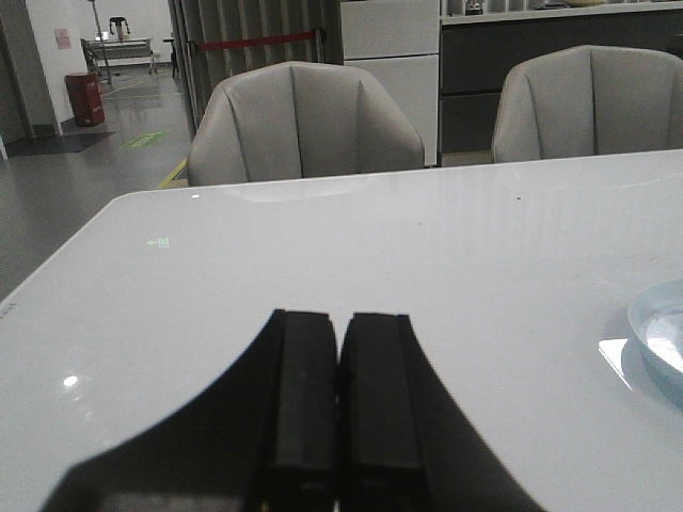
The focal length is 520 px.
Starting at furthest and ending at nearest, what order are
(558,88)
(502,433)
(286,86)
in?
(286,86) > (558,88) > (502,433)

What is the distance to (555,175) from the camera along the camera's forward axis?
0.820 m

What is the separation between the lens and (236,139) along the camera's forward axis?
1.083m

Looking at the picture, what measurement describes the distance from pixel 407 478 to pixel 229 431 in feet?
0.080

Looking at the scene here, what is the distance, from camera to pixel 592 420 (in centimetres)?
34.4

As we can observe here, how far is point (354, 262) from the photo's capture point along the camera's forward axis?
0.584 meters

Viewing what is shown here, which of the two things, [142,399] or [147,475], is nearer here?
[147,475]

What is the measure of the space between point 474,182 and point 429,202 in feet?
0.356

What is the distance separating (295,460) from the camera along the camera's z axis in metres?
0.073

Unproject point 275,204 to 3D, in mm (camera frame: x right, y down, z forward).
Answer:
(-101, -42, 790)

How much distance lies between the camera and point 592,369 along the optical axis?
0.391m

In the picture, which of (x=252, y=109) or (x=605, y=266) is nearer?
(x=605, y=266)

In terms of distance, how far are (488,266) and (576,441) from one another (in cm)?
24.5

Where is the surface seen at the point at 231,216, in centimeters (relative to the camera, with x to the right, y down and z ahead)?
(-16.0, -2.3, 75.2)

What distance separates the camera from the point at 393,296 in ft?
1.678

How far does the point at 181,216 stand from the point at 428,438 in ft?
2.406

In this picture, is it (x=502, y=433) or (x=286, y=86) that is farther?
(x=286, y=86)

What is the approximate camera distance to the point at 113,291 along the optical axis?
558 mm

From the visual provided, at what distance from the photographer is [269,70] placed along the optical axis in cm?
113.2

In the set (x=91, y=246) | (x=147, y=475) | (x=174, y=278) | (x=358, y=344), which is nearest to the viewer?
(x=147, y=475)

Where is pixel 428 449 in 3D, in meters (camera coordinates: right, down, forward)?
(0.012, 0.030, 0.072)

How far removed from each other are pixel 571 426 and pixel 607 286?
20.3cm

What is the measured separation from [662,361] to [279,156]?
880 mm
